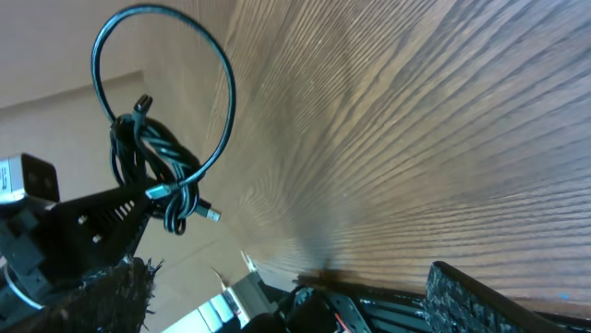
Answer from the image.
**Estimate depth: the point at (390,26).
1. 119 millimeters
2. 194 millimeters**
2

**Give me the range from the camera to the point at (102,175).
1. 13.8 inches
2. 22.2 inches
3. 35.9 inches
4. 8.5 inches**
3

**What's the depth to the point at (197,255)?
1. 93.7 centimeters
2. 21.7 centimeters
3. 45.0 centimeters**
1

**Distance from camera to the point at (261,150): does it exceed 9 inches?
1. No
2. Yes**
2

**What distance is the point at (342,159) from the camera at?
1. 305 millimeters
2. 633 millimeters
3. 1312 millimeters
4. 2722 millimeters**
1

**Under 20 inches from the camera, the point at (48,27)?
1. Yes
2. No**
2

